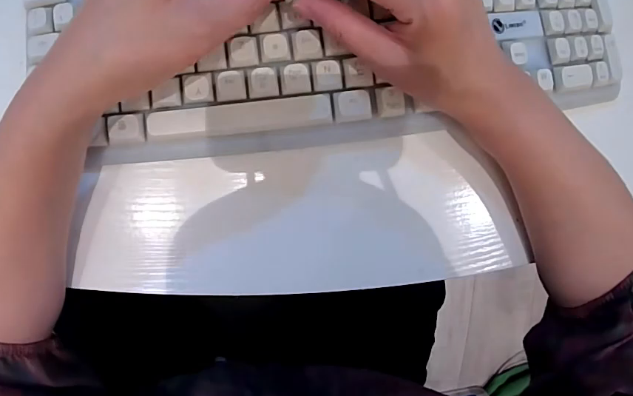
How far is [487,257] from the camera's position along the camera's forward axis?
0.30 m

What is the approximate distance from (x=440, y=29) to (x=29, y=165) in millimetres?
195

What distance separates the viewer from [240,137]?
26.0cm

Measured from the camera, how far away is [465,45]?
0.20m

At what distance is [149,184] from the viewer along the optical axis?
26.5cm

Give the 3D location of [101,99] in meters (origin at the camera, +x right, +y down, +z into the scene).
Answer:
(-0.090, -0.040, 0.172)

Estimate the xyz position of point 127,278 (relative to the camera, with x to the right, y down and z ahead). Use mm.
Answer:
(-114, 54, 265)

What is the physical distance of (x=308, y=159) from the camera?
277 millimetres

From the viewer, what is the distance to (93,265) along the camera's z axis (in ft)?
0.86

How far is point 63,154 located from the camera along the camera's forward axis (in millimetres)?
184

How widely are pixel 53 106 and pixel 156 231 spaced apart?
0.12 meters

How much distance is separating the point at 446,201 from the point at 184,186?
6.52 inches

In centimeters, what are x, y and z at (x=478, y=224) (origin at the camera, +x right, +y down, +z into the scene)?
(11.0, 2.2, 29.1)

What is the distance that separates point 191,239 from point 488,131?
18.3cm

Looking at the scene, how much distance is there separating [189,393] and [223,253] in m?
0.13

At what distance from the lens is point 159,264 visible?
26.7cm

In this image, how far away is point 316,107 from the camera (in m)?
0.25
